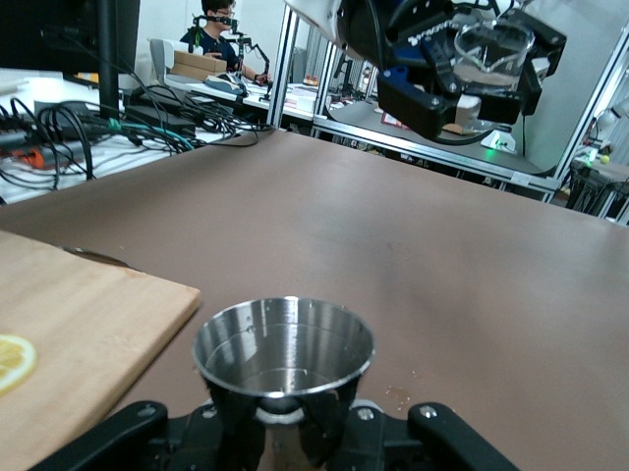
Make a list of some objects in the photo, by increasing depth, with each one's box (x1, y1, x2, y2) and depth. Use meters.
1. lemon slice: [0, 335, 36, 395]; 0.256 m
2. wooden cutting board: [0, 232, 200, 470]; 0.299 m
3. black monitor: [0, 0, 140, 118]; 0.790 m
4. cardboard box: [170, 51, 226, 81]; 2.308 m

